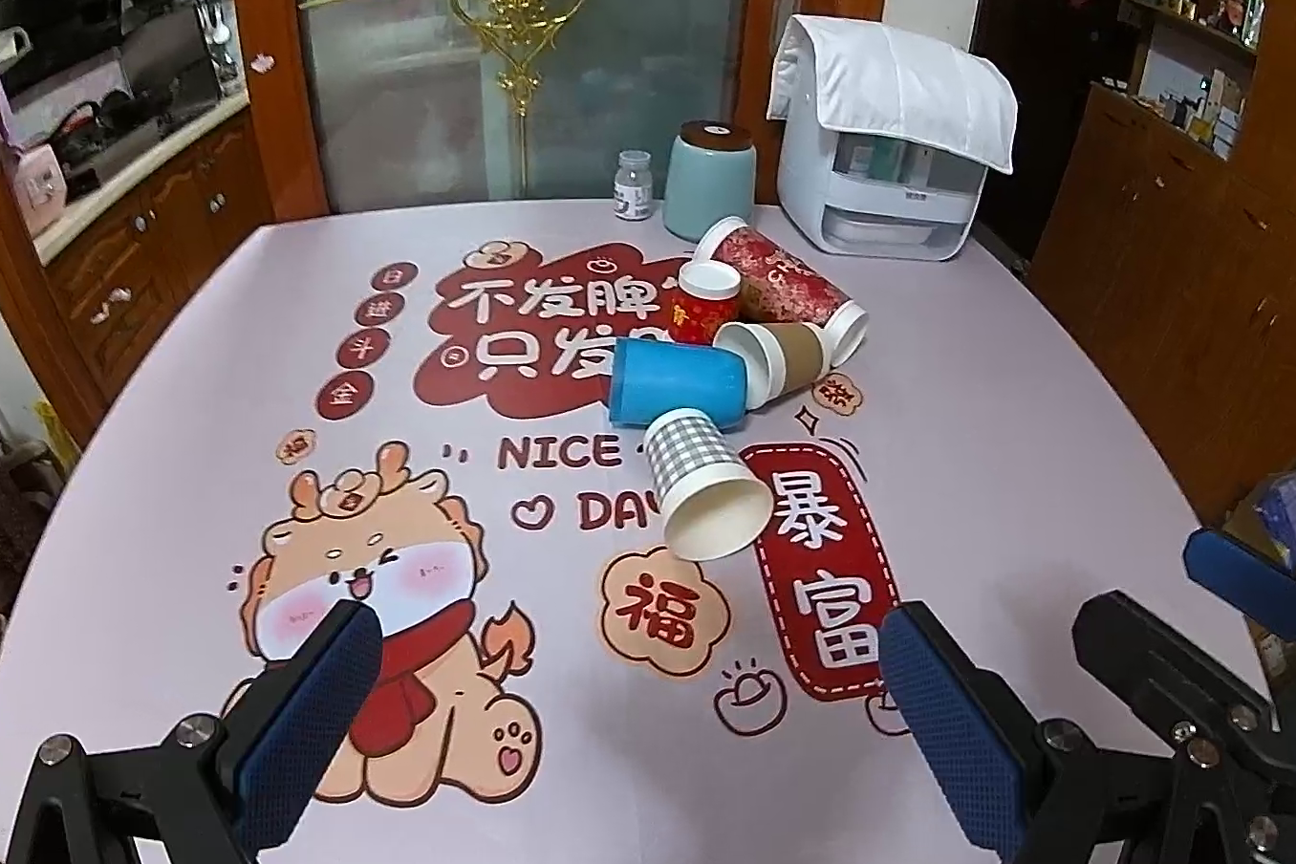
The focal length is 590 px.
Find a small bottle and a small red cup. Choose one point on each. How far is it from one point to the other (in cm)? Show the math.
Small bottle: pixel (630, 186), depth ≈ 69.9 cm
Small red cup: pixel (704, 298), depth ≈ 48.3 cm
Difference in the image plane ≈ 21.1 cm
Depth difference = 69.9 - 48.3 = 21.6 cm
Distance = √(difference in the image plane² + depth difference²) = √(21.1² + 21.6²) = 30.2 cm
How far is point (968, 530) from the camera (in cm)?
40.6
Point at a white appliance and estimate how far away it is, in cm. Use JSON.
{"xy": [901, 121], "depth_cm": 53.4}
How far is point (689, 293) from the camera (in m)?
0.488
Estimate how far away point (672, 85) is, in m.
0.710
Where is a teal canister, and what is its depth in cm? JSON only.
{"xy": [710, 182], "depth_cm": 63.0}
